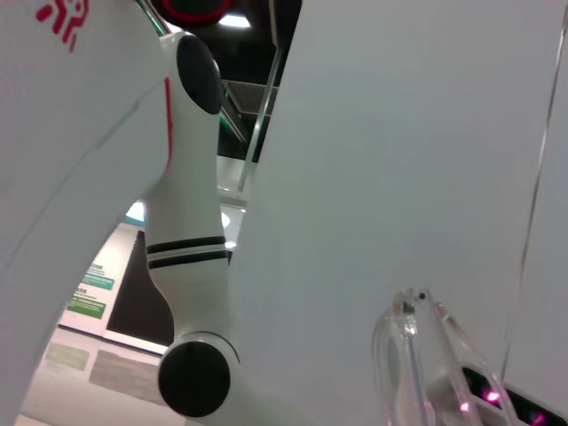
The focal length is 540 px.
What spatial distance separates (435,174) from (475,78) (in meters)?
0.165

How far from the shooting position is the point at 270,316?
780 mm

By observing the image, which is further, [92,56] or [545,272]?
[545,272]

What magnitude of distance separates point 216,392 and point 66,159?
0.774 ft

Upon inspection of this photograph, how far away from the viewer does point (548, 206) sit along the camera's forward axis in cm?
76.3

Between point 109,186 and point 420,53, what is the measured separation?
0.660 metres

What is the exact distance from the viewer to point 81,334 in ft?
14.946

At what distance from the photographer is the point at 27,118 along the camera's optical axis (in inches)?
8.86

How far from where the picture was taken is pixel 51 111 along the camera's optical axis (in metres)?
0.240

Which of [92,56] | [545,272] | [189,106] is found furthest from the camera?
[545,272]

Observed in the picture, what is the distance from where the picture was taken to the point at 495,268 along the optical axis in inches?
29.43

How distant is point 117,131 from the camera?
31.1 centimetres

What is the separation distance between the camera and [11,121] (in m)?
0.216

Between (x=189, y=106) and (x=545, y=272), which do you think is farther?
(x=545, y=272)

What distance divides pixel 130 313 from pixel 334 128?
4.039m

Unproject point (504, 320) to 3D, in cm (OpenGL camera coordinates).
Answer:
(28.7, -14.3, -72.7)

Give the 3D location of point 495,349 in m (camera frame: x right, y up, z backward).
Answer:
(0.272, -0.178, -0.717)

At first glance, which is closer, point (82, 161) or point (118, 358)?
point (82, 161)

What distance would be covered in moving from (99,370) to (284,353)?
4041mm

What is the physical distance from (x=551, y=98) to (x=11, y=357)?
786mm

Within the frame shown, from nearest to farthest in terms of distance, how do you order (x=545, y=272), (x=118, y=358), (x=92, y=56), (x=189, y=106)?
1. (x=92, y=56)
2. (x=189, y=106)
3. (x=545, y=272)
4. (x=118, y=358)

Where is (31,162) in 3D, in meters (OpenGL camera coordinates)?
(-0.112, 0.022, -0.236)

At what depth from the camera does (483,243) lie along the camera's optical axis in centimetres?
75.9
